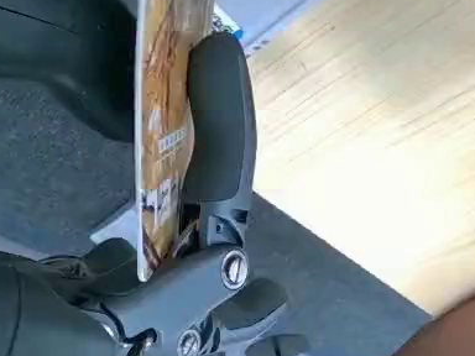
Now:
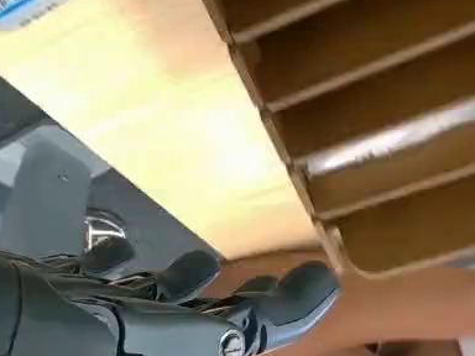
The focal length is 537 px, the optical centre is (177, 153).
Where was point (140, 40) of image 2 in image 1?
[351, 75]
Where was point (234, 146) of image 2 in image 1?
[460, 194]
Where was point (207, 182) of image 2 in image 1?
[419, 243]
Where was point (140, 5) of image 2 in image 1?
[355, 28]
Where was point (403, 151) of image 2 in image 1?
out of view
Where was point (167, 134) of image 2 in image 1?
[375, 191]
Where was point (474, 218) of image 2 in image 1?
out of view
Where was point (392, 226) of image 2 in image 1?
out of view
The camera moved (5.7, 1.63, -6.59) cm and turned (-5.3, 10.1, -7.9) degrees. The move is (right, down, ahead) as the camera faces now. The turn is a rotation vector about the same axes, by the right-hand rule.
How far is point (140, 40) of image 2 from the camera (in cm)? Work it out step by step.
Match in image 1: (351, 75)
Lens distortion: small
With the camera's turn undone = (351, 75) rotated by (5.3, -10.1, 7.9) degrees = (265, 46)
Parallax in x = 265 - 140 = 125 px
Pixels from centre = 265 - 177 = 88 px
Depth = (focal length × move right - pixels from centre × move ahead) / parallax = (537 × 5.7 - 88 × (-6.59)) / 125 = (3060.9 - (-579.92)) / 125 = 3640.82 / 125 = 29.1 cm
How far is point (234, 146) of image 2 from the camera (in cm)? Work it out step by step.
Match in image 1: (460, 194)
Lens distortion: small
With the camera's turn undone = (460, 194) rotated by (5.3, -10.1, 7.9) degrees = (343, 173)
Parallax in x = 343 - 234 = 109 px
Pixels from centre = 343 - 177 = 166 px
Depth = (focal length × move right - pixels from centre × move ahead) / parallax = (537 × 5.7 - 166 × (-6.59)) / 109 = (3060.9 - (-1093.94)) / 109 = 4154.84 / 109 = 38.1 cm
